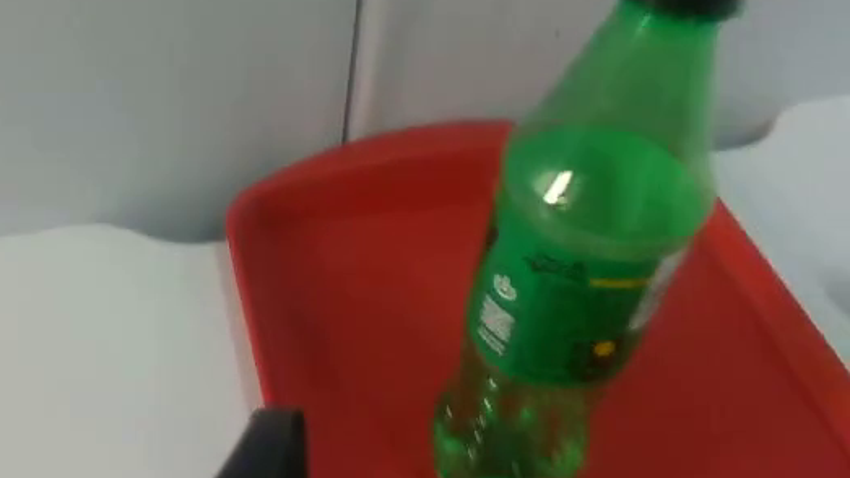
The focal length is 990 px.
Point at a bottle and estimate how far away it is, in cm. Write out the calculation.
Position in the image: (607, 195)
Opposite edges: (504, 160), (683, 251)
Size in the image = sqrt((683 - 504)^2 + (251 - 160)^2) = 201 px
Actual size: about 5.5 cm
Depth = focal length * actual size / size in the image = 990 * 5.5 / 201 = 27.1 cm
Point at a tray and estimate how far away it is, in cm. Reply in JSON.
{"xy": [717, 469], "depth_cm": 41.2}
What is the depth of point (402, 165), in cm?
49.4
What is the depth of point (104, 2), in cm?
40.0
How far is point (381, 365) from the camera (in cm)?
43.5
